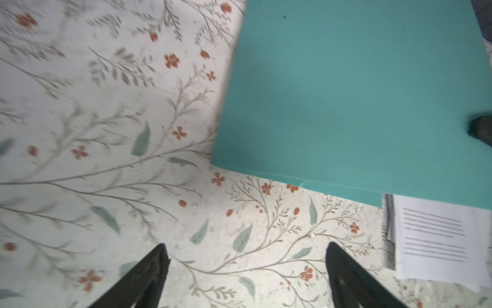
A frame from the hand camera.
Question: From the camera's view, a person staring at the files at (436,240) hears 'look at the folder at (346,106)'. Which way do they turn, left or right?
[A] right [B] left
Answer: B

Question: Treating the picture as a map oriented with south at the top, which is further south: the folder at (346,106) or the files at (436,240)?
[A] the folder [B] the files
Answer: A

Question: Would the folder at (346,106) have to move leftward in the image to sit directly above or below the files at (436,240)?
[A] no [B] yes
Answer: A

